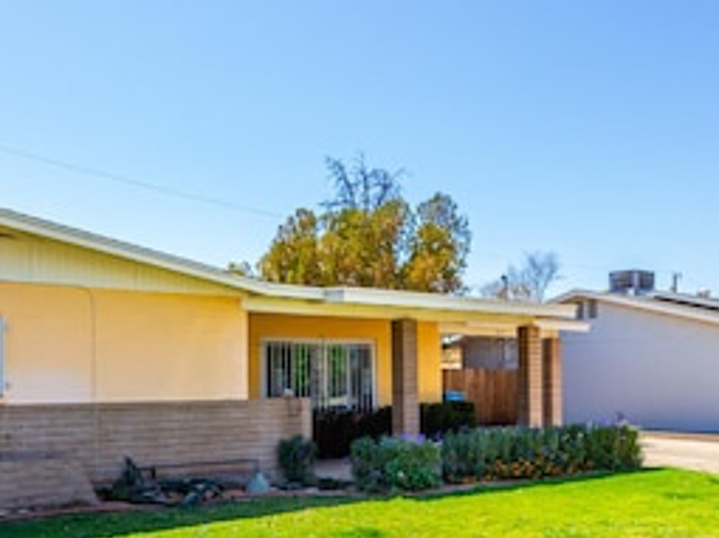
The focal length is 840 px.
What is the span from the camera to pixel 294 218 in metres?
37.0

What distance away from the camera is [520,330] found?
724 inches

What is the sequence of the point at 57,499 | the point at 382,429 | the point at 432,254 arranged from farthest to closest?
the point at 432,254 > the point at 382,429 > the point at 57,499

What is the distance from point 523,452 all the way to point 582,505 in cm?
319

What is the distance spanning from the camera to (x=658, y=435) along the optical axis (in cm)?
2262

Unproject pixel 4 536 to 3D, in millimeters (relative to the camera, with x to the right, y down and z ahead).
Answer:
(-3709, 2840, 8891)

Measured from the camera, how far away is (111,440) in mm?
11940

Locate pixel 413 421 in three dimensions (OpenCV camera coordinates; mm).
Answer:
(1045, 2952, 15892)

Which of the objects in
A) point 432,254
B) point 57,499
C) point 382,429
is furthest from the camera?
point 432,254

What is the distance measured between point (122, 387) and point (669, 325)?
1779 centimetres

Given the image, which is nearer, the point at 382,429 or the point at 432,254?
the point at 382,429

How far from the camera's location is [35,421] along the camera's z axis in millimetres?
11371

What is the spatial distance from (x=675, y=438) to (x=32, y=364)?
54.6 ft

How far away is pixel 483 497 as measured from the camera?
11576 millimetres

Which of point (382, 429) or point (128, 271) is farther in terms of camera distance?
point (382, 429)

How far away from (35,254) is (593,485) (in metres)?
8.73

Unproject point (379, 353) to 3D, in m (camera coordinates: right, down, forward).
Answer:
(0.44, 1.81, 17.44)

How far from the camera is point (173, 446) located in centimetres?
1245

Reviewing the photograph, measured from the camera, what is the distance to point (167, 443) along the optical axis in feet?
40.7

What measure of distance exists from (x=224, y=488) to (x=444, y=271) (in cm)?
2497

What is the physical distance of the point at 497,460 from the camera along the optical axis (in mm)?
13707

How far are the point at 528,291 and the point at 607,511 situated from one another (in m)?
41.4
